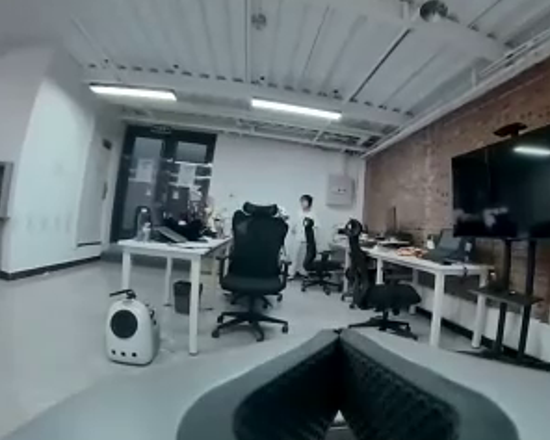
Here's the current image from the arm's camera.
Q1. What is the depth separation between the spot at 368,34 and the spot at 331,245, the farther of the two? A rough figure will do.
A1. Roughly 260 cm farther from the camera.

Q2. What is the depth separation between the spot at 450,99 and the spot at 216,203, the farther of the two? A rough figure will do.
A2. Roughly 222 cm farther from the camera.

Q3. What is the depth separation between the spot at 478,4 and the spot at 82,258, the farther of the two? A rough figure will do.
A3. Roughly 293 cm farther from the camera.

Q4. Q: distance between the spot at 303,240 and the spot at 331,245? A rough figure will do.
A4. Around 52 cm.

